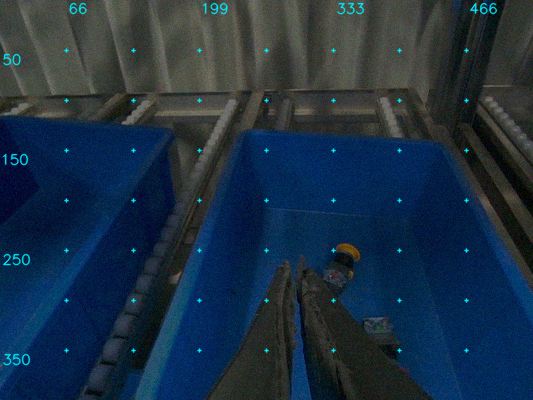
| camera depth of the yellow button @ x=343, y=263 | 52 centimeters |
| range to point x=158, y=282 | 53 centimeters |
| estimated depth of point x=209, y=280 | 38 centimeters |
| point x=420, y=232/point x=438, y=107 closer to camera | point x=420, y=232 |
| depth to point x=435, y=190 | 54 centimeters |
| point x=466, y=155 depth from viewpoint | 86 centimeters |
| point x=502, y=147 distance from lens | 81 centimeters |
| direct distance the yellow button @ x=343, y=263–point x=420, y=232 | 16 centimeters |
